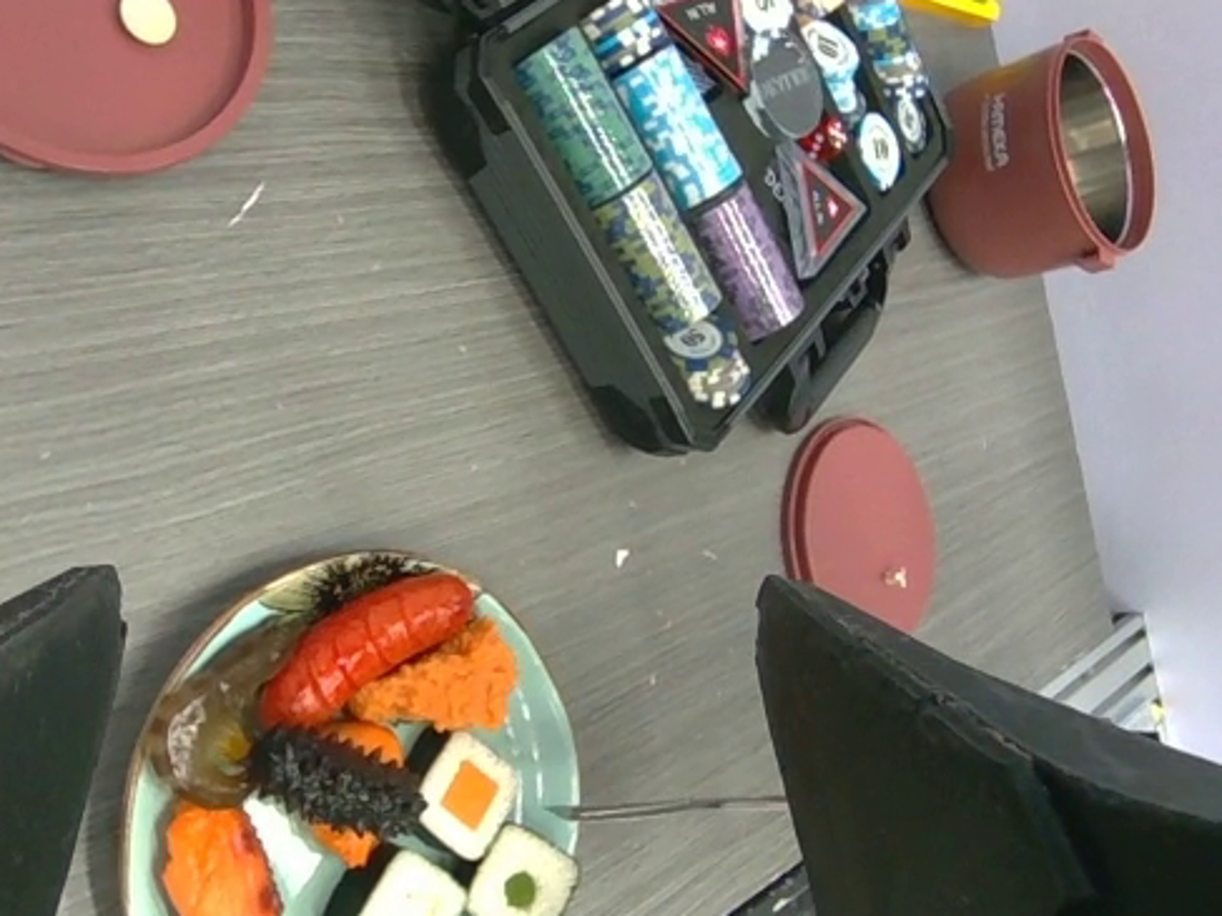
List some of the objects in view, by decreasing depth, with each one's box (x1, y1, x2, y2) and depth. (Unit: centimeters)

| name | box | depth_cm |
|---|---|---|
| red pot | [928, 30, 1154, 276] | 65.9 |
| large red lid | [783, 419, 936, 632] | 63.1 |
| poker chip | [858, 113, 903, 191] | 61.2 |
| poker chip | [800, 20, 861, 75] | 58.9 |
| sushi roll | [412, 733, 519, 861] | 42.0 |
| red sausage | [258, 572, 474, 728] | 39.6 |

